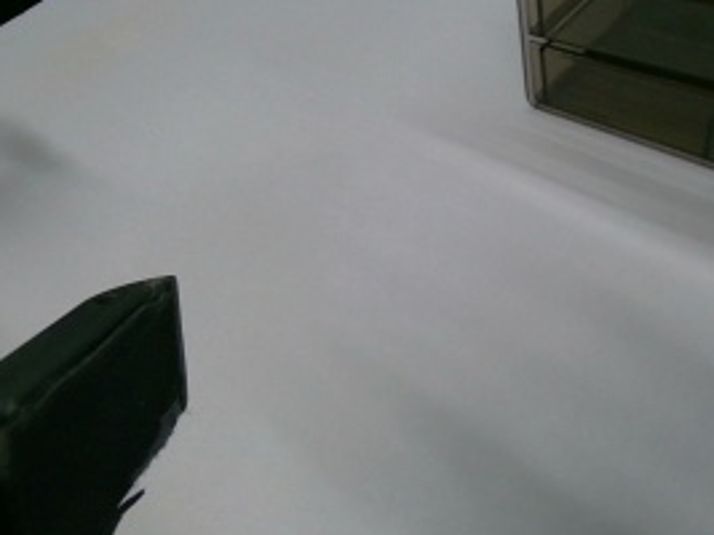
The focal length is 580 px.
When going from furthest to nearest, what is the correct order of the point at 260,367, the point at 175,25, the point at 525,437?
the point at 175,25
the point at 260,367
the point at 525,437

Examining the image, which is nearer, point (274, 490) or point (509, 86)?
point (274, 490)

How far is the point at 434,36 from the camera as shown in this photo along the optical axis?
31.6 centimetres

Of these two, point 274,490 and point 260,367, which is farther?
point 260,367

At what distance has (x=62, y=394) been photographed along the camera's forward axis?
0.065 meters

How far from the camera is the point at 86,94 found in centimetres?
40.1

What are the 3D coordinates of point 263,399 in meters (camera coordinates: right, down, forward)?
(-0.033, 0.047, 0.212)

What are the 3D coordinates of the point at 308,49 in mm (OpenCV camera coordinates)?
(-28, -131, 349)

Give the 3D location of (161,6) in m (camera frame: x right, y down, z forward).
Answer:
(-0.149, -0.201, 0.454)

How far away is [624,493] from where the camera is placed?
155mm

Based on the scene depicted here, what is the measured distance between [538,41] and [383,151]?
84mm

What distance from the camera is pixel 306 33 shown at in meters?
0.363

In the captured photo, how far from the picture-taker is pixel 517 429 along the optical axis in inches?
6.91

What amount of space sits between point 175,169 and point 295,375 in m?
0.156

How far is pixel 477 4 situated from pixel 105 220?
0.234 meters

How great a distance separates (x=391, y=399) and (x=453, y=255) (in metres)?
0.061

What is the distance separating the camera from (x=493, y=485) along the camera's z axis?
0.168 m

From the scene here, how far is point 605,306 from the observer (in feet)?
0.619

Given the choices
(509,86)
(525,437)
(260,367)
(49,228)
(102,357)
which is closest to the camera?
(102,357)

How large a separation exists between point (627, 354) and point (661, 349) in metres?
0.011

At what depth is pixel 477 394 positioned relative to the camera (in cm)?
18.6

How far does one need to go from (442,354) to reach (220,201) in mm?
144

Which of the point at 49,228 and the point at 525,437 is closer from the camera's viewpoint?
the point at 525,437
